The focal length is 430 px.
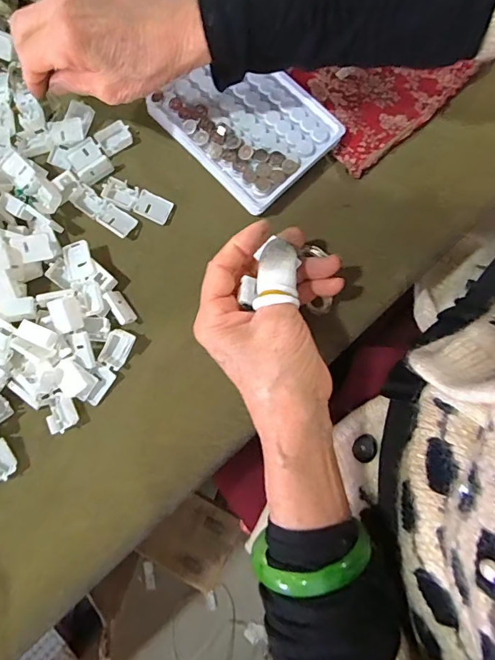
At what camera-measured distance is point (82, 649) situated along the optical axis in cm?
74.8

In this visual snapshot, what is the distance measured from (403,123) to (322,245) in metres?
0.120

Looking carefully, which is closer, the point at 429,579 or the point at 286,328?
the point at 286,328

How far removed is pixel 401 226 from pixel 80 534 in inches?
12.93

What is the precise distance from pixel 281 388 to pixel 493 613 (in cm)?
12.4

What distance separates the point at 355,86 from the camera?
1.124 ft

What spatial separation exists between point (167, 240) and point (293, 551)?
0.735 feet

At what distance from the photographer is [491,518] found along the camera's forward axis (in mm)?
211

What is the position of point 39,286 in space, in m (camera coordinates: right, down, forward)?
(-0.161, -0.035, 0.310)

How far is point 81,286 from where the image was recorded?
0.990ft

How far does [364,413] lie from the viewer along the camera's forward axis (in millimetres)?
365

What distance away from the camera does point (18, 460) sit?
0.299 meters

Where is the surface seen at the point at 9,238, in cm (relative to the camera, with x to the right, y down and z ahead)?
(-16.9, -6.6, 27.8)

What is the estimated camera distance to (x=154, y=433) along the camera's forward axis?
1.018 feet

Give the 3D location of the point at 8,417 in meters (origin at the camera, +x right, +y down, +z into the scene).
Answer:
(-0.173, 0.062, 0.297)

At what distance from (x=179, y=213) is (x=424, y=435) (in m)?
0.229

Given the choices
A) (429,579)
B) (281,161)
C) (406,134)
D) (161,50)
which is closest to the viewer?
(161,50)

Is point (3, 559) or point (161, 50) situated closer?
point (161, 50)

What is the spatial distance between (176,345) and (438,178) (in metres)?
0.249

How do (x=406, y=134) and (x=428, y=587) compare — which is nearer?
(x=428, y=587)

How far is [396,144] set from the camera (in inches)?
13.67

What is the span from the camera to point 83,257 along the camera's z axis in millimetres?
300

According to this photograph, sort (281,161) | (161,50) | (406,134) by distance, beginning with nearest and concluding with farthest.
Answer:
(161,50), (281,161), (406,134)
